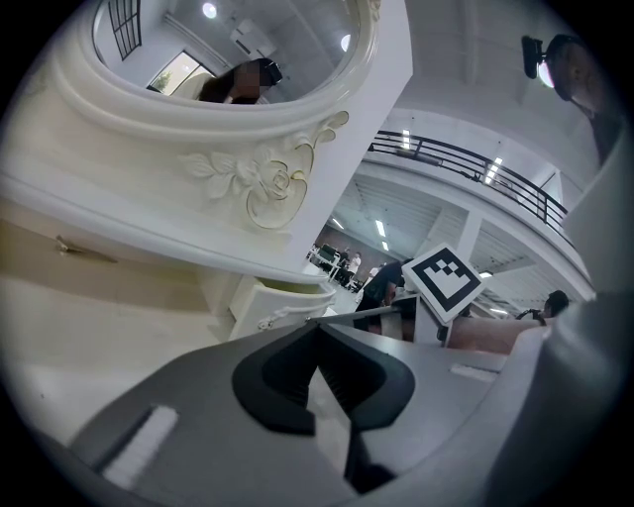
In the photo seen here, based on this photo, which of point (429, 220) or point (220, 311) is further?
point (429, 220)

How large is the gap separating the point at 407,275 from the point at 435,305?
0.036 metres

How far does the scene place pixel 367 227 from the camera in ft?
14.545

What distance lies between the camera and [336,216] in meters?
4.521

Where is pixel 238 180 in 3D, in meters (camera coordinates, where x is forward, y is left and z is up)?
(0.193, 0.116, 0.106)

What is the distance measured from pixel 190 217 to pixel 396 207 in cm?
368.2

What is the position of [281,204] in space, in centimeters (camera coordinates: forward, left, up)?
(27.1, 6.7, 9.1)

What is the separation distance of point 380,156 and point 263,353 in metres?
3.043

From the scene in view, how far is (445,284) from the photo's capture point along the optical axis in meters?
0.105

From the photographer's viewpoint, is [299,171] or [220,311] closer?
[220,311]

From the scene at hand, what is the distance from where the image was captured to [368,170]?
2.427 meters

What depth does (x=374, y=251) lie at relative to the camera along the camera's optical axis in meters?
4.514

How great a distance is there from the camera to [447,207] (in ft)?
6.192

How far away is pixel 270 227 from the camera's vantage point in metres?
0.273

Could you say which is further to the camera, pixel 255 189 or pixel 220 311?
pixel 255 189

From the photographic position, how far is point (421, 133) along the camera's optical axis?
2.788m

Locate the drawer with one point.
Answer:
(282, 302)

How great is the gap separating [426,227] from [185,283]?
3956 millimetres
